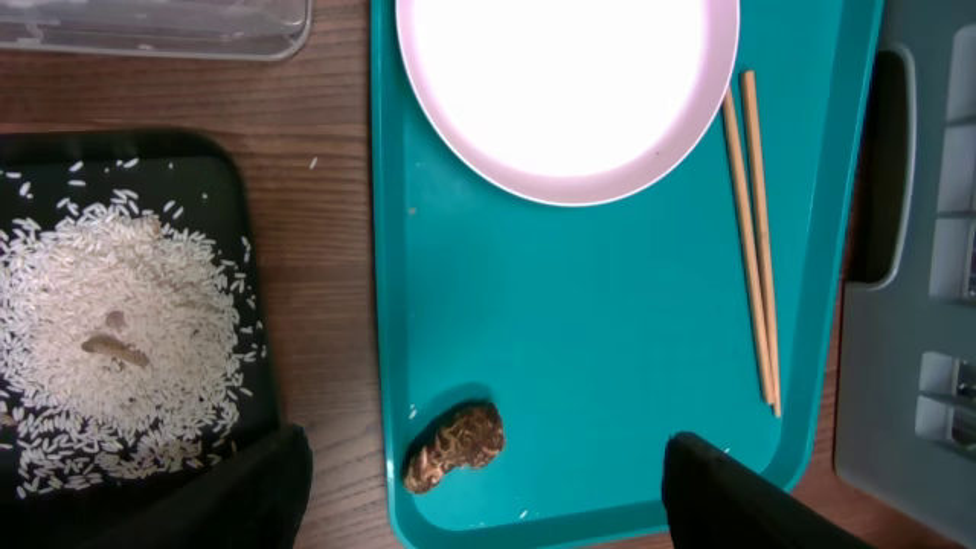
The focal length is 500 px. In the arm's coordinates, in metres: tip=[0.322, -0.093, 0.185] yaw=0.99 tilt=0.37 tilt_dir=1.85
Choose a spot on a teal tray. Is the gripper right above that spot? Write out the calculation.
Teal tray: at (565, 313)
Going straight down, the gripper lands at: (404, 275)
Gap right in the image ≈ 0.097 m
Gap up in the image ≈ -0.028 m
Image right, in the arm's axes = (cos(yaw), sin(yaw)) = (cos(0.99), sin(0.99)) = (0.549, 0.836)
Image up, in the arm's axes = (-sin(yaw), cos(yaw)) = (-0.836, 0.549)
Move = gap right × image right + gap up × image up = 0.097 × (0.549, 0.836) + (-0.028) × (-0.836, 0.549) = (0.077, 0.066) m
New position = tip + move = (0.322, -0.093) + (0.077, 0.066) = (0.399, -0.027) m
Length of the move = √(0.077² + 0.066²) = 0.101 m
Lined up (within 0.02 m)? 0.101 ≥ 0.02, so no
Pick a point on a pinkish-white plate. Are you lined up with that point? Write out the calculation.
Pinkish-white plate: at (571, 89)
Going straight down, the gripper lands at: (404, 275)
Gap right in the image ≈ 0.094 m
Gap up in the image ≈ 0.104 m
Image right, in the arm's axes = (cos(yaw), sin(yaw)) = (cos(0.99), sin(0.99)) = (0.549, 0.836)
Image up, in the arm's axes = (-sin(yaw), cos(yaw)) = (-0.836, 0.549)
Move = gap right × image right + gap up × image up = 0.094 × (0.549, 0.836) + 0.104 × (-0.836, 0.549) = (-0.035, 0.136) m
New position = tip + move = (0.322, -0.093) + (-0.035, 0.136) = (0.287, 0.043) m
Length of the move = √((-0.035)² + 0.136²) = 0.140 m
Lined up (within 0.02 m)? 0.140 ≥ 0.02, so no
